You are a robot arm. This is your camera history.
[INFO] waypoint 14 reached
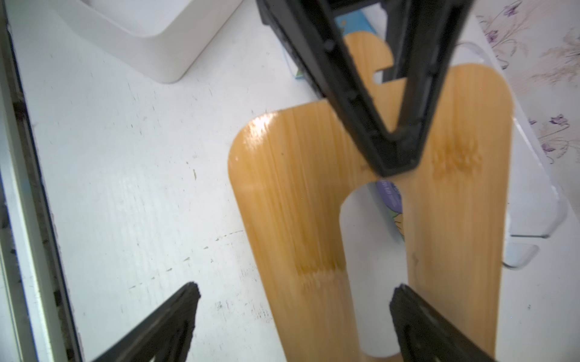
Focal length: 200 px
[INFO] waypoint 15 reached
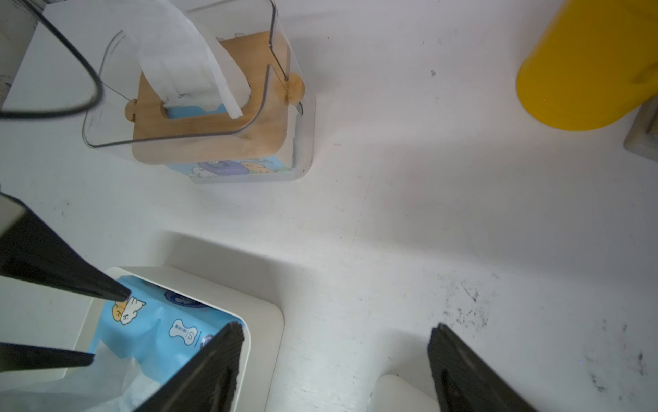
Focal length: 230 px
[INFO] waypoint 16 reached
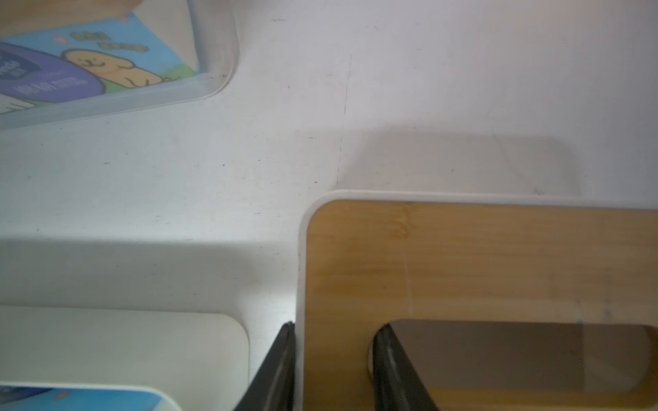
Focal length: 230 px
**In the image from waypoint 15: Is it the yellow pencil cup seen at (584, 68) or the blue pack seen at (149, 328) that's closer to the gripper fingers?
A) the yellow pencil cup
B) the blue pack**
B

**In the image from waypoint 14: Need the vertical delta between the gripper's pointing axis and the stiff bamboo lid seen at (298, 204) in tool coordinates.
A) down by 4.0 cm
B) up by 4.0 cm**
B

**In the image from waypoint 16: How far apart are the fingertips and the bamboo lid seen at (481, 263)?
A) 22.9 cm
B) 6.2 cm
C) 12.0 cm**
B

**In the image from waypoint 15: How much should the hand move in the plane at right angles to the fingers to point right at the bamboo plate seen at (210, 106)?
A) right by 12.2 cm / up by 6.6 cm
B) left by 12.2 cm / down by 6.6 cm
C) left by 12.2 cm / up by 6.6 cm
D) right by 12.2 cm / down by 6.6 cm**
C

